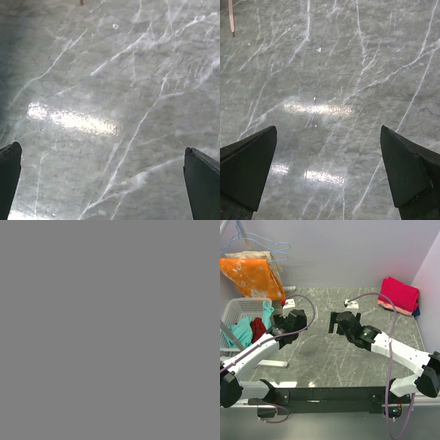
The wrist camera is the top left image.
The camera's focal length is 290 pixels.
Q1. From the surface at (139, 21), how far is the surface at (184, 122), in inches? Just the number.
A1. 5.2

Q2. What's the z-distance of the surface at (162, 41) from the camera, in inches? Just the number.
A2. 13.3

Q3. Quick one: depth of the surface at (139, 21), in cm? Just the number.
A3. 34.3

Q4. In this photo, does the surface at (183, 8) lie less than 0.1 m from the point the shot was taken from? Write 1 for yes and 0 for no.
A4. 0

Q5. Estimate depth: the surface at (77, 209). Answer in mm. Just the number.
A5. 307

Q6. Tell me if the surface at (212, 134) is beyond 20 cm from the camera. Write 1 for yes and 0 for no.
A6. 1

